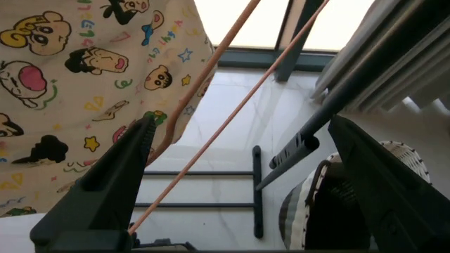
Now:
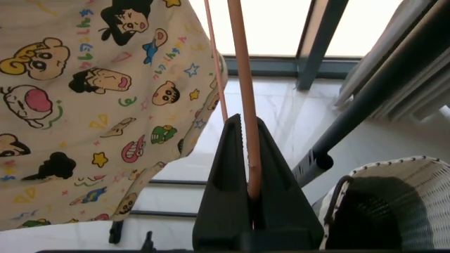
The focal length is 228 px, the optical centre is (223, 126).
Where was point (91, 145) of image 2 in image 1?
[83, 128]
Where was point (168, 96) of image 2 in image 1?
[160, 81]
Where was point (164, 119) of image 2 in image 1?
[154, 104]
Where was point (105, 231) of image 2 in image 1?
hidden
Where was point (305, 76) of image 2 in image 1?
[283, 68]
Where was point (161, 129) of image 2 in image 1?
[152, 115]
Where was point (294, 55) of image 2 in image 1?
[273, 47]
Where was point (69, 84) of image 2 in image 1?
[65, 63]
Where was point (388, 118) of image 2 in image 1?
[359, 110]
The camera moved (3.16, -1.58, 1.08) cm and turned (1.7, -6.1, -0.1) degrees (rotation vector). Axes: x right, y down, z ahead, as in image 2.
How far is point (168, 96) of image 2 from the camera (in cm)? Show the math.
Match in image 1: (160, 81)
Lens distortion: small
Without the rotation = (160, 81) rotated by (-1.7, 6.1, 0.1) degrees = (186, 89)
Parallax in x = 186 − 168 = 18 px
Pixels from centre = 186 − 223 = -37 px
Depth = (focal length × move right − pixels from centre × move ahead) ÷ parallax = (228 × 3.16 − (-37) × 1.08) ÷ 18 = (720.48 − (-39.96)) ÷ 18 = 760.44 ÷ 18 = 42.2 cm
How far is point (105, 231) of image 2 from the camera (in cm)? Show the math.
Match in image 1: hidden, so can't triangulate
Estimated depth ≈ 115.5 cm
